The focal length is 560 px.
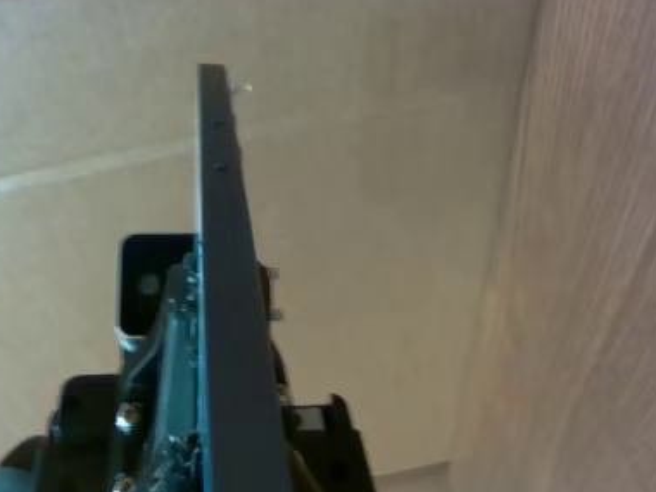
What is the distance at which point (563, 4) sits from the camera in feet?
1.34

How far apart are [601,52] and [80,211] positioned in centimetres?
39.9

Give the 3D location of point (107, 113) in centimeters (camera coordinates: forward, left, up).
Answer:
(40.5, 16.5, 10.0)

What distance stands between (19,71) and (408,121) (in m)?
0.30

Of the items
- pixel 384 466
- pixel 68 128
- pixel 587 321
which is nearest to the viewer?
pixel 68 128

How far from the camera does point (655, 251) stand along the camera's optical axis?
1.254 ft

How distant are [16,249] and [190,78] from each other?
22.3 cm

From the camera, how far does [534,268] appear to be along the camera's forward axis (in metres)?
0.53

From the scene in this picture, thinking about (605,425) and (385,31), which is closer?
(385,31)

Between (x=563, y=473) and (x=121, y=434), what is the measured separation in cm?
52.9

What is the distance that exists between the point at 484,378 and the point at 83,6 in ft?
1.94

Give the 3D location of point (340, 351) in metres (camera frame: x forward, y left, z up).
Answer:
(0.660, -0.013, -0.123)

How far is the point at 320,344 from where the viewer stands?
644 mm

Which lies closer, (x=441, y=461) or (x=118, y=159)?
(x=118, y=159)

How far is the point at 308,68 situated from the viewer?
1.392 ft

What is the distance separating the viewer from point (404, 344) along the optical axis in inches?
26.80

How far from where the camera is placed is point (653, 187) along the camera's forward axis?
14.61 inches

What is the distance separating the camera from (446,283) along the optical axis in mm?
626

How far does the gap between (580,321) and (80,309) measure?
1.471ft

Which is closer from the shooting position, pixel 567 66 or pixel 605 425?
pixel 567 66

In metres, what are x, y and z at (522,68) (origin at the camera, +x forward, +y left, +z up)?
(0.471, -0.150, 0.140)

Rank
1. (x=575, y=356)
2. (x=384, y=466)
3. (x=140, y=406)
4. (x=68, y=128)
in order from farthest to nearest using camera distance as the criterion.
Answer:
1. (x=384, y=466)
2. (x=575, y=356)
3. (x=68, y=128)
4. (x=140, y=406)

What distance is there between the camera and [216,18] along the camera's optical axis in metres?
0.38
